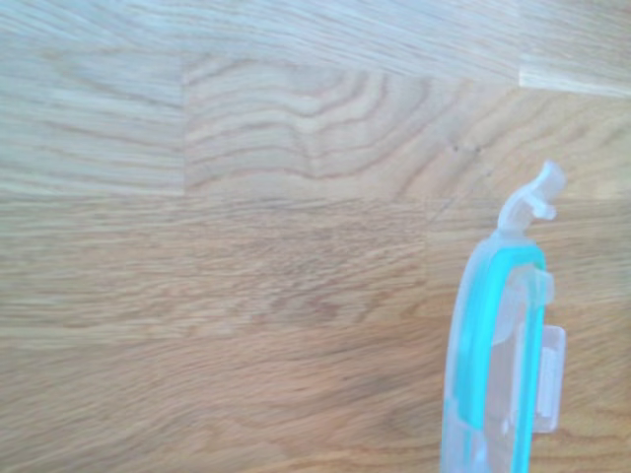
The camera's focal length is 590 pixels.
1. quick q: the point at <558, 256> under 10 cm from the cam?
No.
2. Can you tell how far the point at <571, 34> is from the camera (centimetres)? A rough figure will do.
28 cm.
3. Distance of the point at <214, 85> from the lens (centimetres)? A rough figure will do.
21 cm.
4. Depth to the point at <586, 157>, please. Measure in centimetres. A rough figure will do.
28 cm.
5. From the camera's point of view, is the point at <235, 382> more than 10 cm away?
Yes.
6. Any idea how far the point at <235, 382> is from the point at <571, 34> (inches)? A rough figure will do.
9 in.
